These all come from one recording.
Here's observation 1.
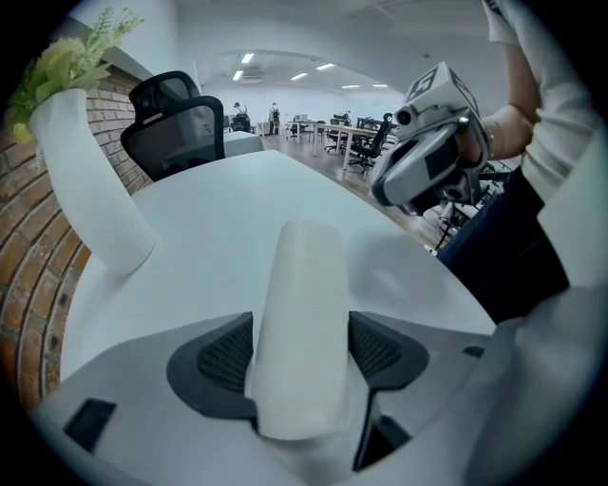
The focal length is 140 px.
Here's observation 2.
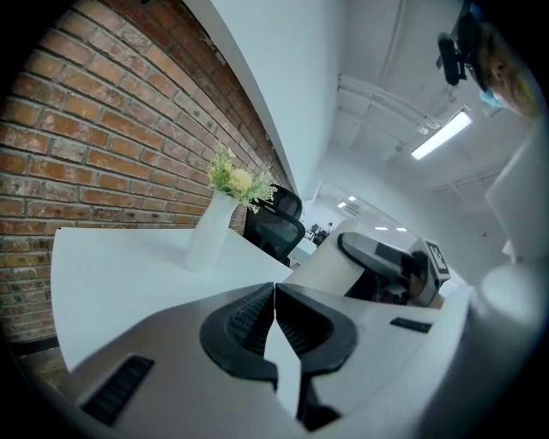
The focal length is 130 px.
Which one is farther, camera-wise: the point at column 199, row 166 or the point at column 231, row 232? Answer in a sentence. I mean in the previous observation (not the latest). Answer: Of the point at column 199, row 166 and the point at column 231, row 232, the one sitting further away is the point at column 199, row 166.
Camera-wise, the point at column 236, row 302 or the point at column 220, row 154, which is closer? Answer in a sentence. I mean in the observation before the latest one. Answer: Looking at the point at column 236, row 302 and the point at column 220, row 154, what sits nearer the lens is the point at column 236, row 302.
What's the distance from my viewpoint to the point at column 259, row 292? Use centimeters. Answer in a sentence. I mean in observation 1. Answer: The point at column 259, row 292 has a depth from the camera of 12.4 centimetres.
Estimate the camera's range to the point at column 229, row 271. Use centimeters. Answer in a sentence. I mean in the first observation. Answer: The point at column 229, row 271 is at a depth of 13.8 centimetres.
